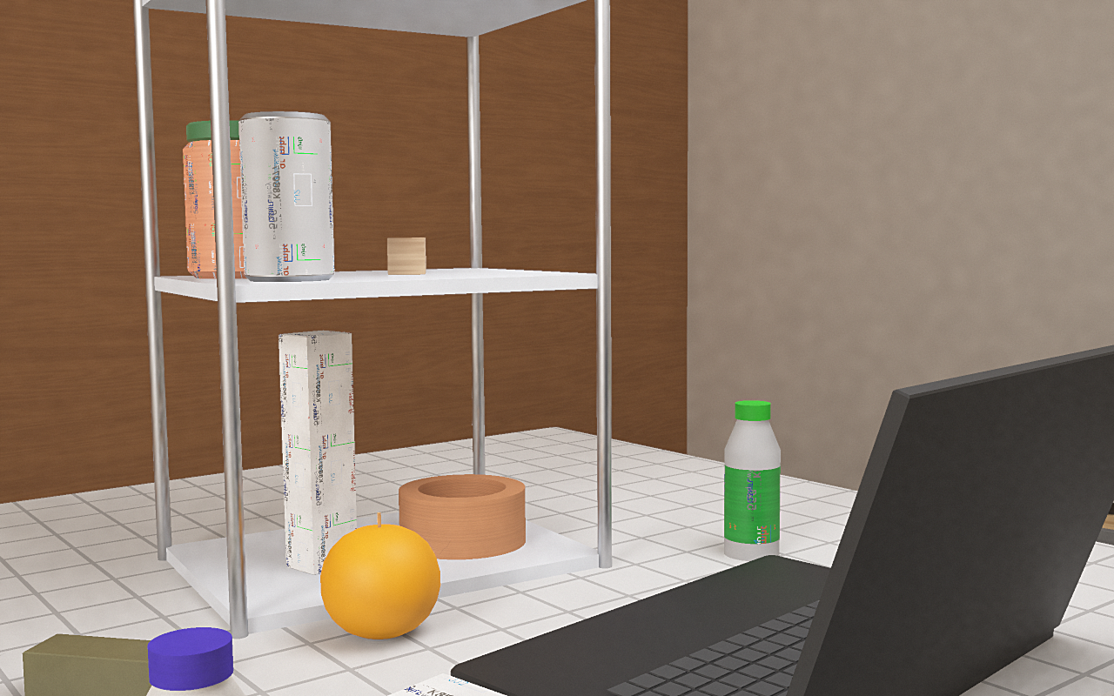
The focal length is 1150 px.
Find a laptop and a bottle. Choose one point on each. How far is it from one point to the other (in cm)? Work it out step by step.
Laptop: at (908, 570), depth: about 54.6 cm
Bottle: at (752, 485), depth: about 96.0 cm
Gap across the image: about 1.0 cm
Depth gap = 96.0 - 54.6 = 41.4 cm
Total distance = sqrt(gap across the image^2 + depth gap^2) = sqrt(1.0^2 + 41.4^2) = 41.4 cm
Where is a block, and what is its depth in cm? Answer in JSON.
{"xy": [86, 666], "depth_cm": 68.2}
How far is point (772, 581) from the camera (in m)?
0.87
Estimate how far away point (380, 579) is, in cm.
75.6
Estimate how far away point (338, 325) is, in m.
3.79
